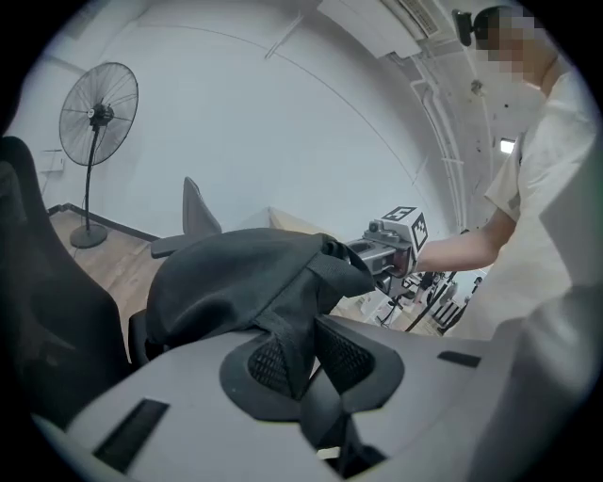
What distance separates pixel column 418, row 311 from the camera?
Roughly 2.61 meters from the viewpoint.
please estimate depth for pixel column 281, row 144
Roughly 1.13 meters.
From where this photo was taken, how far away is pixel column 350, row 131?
Somewhere near 1.25 meters.
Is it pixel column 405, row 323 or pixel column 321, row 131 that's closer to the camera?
I'd say pixel column 321, row 131.
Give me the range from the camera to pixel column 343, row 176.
Its depth is about 1.48 meters.
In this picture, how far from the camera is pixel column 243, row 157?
About 1.08 meters.
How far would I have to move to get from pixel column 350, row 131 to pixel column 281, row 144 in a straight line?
I'd say 0.79 meters.
